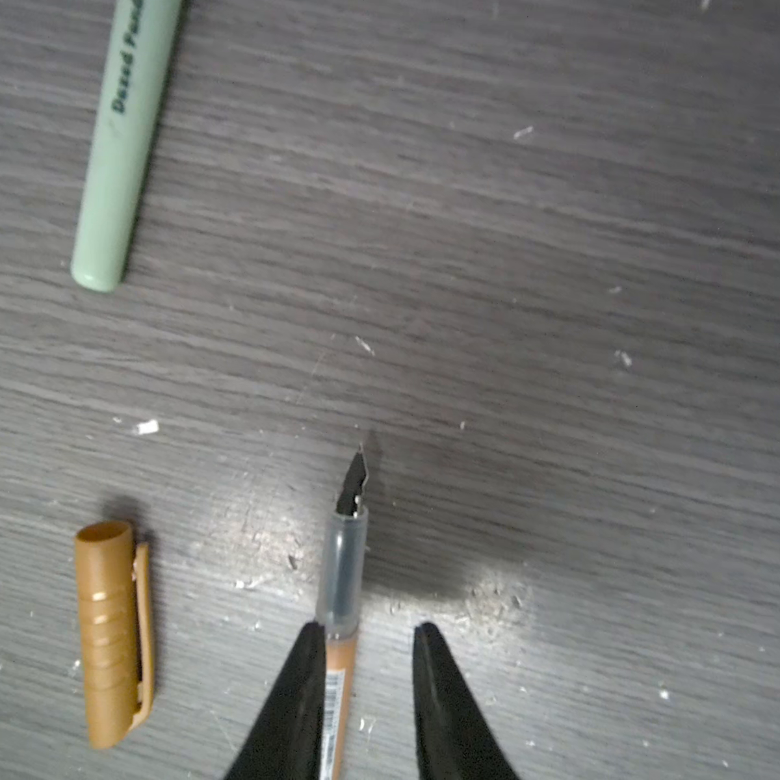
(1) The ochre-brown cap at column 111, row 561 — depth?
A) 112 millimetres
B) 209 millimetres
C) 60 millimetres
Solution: A
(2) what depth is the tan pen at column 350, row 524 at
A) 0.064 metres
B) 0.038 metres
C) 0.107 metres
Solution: C
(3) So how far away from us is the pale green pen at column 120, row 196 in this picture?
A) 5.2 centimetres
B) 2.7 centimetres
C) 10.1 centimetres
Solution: C
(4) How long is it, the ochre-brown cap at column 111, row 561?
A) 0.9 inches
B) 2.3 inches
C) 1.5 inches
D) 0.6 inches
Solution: B
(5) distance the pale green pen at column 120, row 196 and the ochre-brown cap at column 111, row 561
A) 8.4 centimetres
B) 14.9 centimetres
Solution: A
